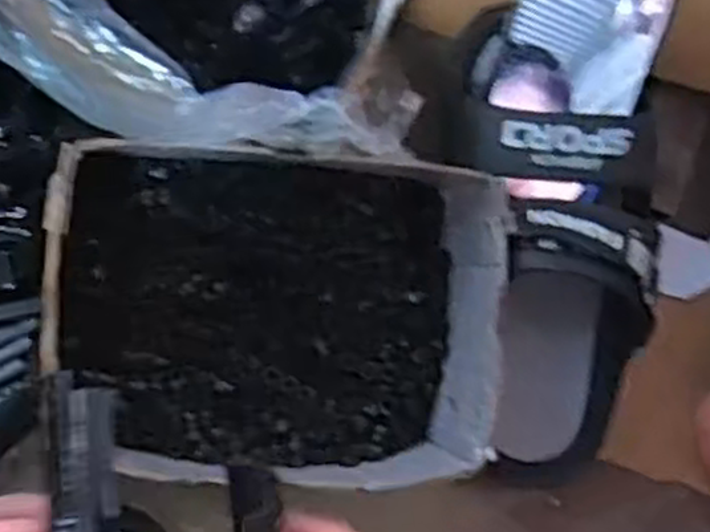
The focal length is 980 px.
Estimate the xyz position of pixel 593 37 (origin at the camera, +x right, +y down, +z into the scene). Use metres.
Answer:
(0.109, -0.110, 0.480)

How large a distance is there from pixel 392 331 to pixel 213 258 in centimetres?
10.1

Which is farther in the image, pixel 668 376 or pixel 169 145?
pixel 668 376

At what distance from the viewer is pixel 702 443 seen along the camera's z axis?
60.1 cm

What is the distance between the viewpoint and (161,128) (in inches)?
16.56

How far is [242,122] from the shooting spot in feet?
1.38

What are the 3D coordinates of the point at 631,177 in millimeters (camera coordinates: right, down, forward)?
(133, -46, 514)

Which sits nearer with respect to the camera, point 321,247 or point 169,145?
point 169,145

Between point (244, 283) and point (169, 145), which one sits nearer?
point (169, 145)

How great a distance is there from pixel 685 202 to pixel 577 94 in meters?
0.14

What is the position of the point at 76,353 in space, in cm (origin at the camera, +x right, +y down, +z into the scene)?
(-13.7, 4.2, 45.8)

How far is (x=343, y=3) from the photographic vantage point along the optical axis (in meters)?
0.54

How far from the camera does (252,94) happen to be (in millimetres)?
418

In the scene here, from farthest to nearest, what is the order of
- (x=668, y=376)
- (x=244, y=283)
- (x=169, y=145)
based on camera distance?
1. (x=668, y=376)
2. (x=244, y=283)
3. (x=169, y=145)

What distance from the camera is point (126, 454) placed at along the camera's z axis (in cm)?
46.4

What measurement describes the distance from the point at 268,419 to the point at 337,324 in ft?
0.20

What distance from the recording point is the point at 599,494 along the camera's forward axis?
0.59 m

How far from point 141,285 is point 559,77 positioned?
226 mm

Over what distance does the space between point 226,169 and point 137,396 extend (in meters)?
0.12

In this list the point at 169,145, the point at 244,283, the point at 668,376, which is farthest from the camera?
the point at 668,376

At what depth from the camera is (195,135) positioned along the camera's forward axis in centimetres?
42.3

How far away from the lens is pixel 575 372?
549mm

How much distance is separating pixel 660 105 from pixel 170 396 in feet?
1.00
